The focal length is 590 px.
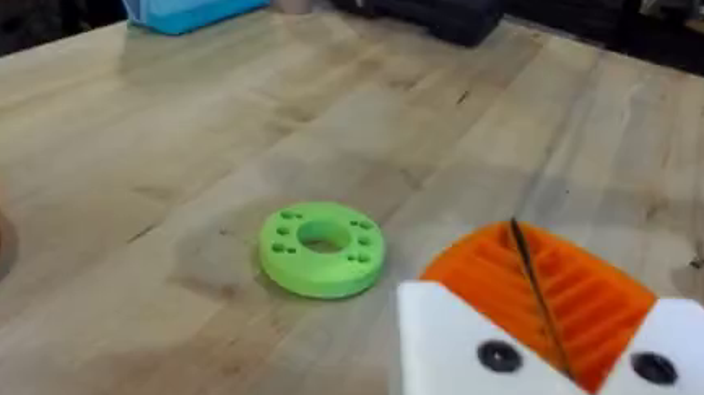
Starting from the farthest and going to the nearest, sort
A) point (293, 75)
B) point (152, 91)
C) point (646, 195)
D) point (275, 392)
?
point (293, 75), point (152, 91), point (646, 195), point (275, 392)

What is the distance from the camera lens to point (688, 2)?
1.605m

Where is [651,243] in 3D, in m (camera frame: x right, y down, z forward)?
(0.255, 0.039, 0.496)

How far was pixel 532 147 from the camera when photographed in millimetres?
614

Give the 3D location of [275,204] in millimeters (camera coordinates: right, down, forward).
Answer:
(-61, 5, 478)

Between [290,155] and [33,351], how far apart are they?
0.270m

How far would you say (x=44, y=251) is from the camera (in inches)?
15.91

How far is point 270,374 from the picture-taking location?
0.341m

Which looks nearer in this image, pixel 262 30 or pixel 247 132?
pixel 247 132

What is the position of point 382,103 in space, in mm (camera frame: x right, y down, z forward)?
(34, -104, 655)

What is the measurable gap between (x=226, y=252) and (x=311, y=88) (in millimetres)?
293

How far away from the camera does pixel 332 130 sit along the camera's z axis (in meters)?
0.589

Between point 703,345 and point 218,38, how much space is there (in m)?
0.724

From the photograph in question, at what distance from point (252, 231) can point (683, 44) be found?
155.4 centimetres

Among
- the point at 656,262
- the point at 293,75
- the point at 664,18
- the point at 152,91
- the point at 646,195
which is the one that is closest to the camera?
the point at 656,262

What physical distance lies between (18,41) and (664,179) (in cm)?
229.5

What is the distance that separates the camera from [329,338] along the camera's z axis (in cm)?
36.8

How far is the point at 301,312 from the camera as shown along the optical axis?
38.4 cm

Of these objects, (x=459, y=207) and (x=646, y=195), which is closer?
(x=459, y=207)

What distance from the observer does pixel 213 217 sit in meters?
0.455

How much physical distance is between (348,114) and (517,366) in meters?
0.533

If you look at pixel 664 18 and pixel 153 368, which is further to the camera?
pixel 664 18

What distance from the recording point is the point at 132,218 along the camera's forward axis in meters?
0.444
